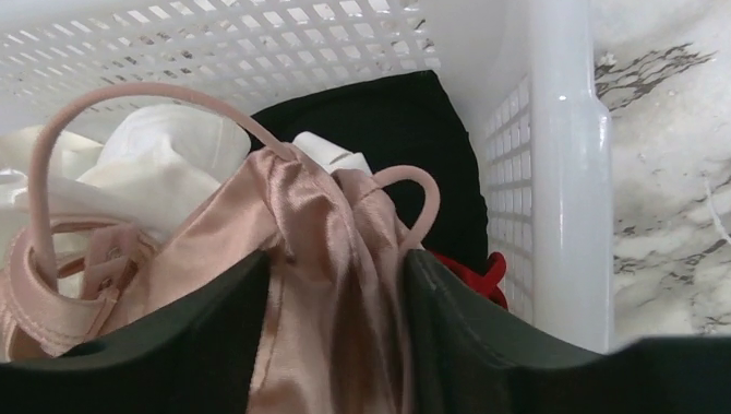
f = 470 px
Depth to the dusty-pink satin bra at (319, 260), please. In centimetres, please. Approx. 12.8 cm
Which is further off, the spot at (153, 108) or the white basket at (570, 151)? The spot at (153, 108)
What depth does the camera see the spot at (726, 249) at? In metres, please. Approx. 0.193 m
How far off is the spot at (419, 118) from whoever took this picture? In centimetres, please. Approx. 20.8 cm
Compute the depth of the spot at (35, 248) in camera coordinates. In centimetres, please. Approx. 12.5 cm
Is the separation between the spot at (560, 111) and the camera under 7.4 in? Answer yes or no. Yes
